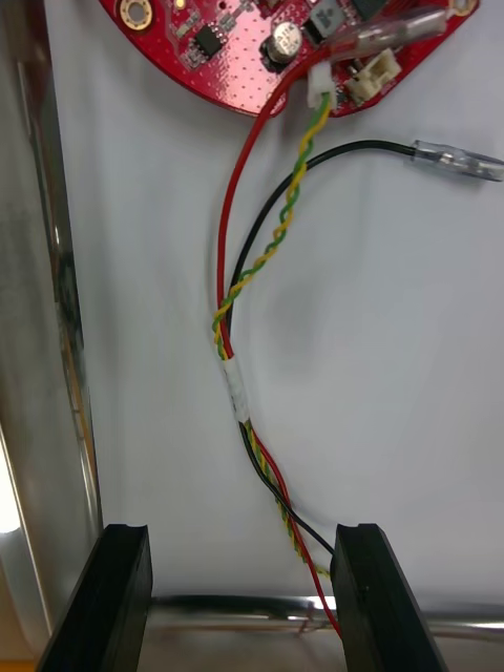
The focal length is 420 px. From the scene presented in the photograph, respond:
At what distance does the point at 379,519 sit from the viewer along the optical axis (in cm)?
15.7

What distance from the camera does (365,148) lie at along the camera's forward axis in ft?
0.341

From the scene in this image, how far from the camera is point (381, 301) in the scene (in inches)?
4.77

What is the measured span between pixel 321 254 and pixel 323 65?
46 millimetres

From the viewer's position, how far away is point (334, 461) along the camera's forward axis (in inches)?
5.71

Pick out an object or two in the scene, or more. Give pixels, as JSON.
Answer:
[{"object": "twisted red-yellow cable", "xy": [249, 275]}]

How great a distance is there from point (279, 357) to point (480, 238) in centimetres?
6.5

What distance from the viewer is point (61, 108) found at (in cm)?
10.1

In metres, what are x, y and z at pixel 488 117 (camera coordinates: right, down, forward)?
(0.061, -0.054, 0.102)

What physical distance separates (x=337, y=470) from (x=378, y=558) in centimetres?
5.8

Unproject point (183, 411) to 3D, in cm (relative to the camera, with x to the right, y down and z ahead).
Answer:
(-2.0, 2.5, 13.7)

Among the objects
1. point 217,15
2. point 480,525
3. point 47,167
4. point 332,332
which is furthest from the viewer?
point 480,525

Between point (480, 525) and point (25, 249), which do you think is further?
point (480, 525)

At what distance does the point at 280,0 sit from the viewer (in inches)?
3.25

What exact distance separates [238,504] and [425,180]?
0.404ft

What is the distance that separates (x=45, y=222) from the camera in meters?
0.106

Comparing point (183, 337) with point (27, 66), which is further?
point (183, 337)

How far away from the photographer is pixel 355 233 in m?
0.113
